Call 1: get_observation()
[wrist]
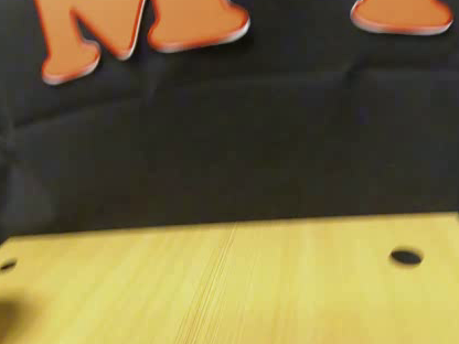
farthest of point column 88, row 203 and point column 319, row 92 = Point column 88, row 203.
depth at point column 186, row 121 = 20.9 inches.
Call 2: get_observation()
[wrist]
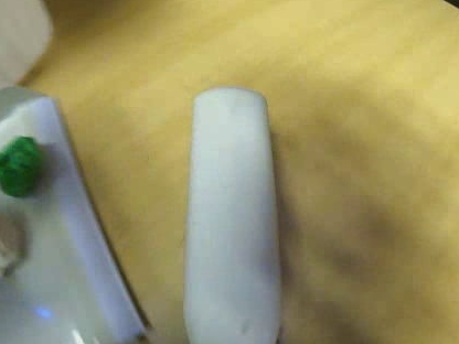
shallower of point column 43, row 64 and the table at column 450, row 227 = The table at column 450, row 227.
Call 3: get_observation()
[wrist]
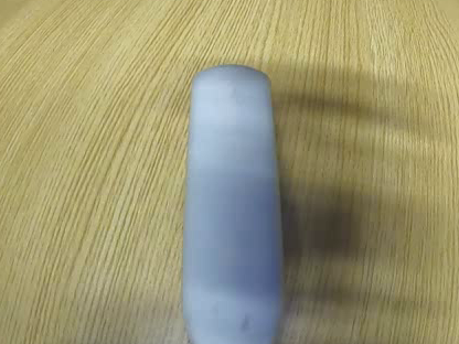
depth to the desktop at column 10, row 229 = 6.5 inches.
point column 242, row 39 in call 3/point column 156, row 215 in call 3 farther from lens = Point column 242, row 39 in call 3.
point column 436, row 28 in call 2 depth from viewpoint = 9.9 inches.
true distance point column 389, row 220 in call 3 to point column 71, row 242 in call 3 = 6.3 inches.
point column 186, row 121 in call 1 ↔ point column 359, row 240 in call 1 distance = 13.0 inches.
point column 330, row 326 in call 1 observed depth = 13.4 inches.
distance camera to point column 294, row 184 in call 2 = 7.3 inches.
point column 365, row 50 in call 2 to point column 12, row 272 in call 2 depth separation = 2.6 inches.
